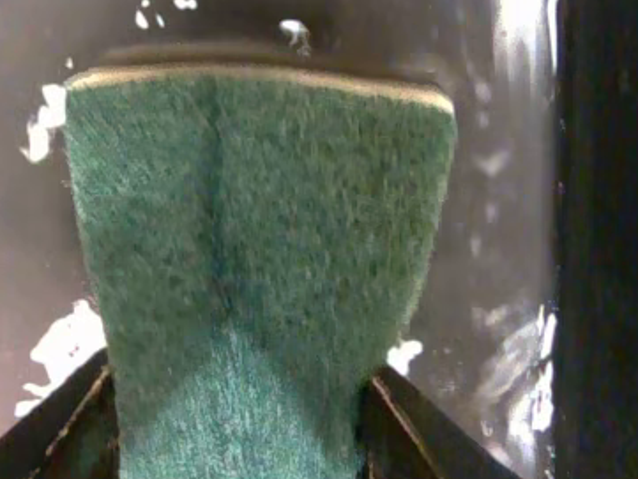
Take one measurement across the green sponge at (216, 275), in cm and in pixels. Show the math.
Physical span ≈ 4.9 cm
Opposite edges: (91, 275), (423, 275)
Apparent span = 423 - 91 = 332 px
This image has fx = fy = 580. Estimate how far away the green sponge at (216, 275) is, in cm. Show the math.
Distance = focal length * physical span / apparent span = 580 * 4.9 / 332 = 8.6 cm
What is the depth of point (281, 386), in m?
0.086
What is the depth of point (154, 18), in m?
0.101
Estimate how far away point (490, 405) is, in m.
0.119
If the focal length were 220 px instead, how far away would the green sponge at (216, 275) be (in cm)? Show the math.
Distance = focal length * physical span / apparent span = 220 * 4.9 / 332 = 3.2 cm
